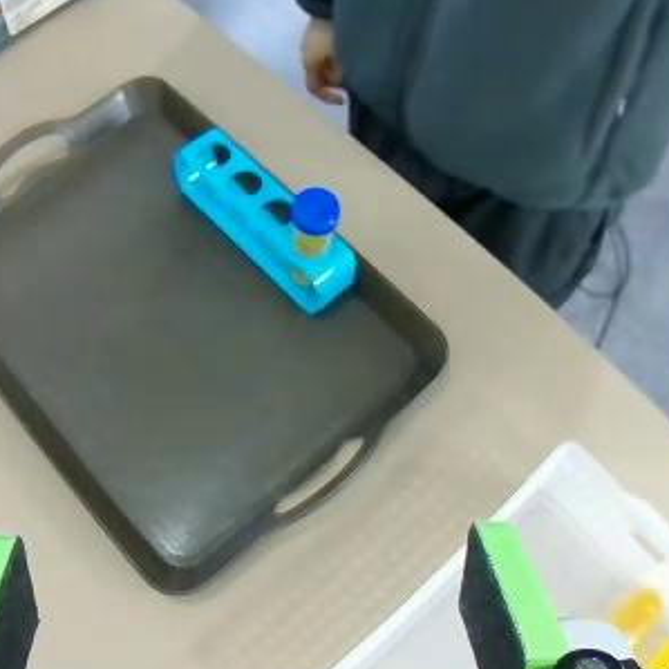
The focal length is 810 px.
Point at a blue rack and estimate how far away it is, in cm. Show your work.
Location: (247, 202)
Endpoints: (187, 143), (343, 294)
Apparent size = sqrt((343 - 187)^2 + (294 - 143)^2) = 217 px
Physical size: about 17.7 cm
Distance from the camera = focal length * physical size / apparent size = 810 * 17.7 / 217 = 66.1 cm
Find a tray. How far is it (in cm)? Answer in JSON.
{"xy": [202, 408], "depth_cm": 61.4}
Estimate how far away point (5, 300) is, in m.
0.666
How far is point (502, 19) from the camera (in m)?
0.562
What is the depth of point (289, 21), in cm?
199.7
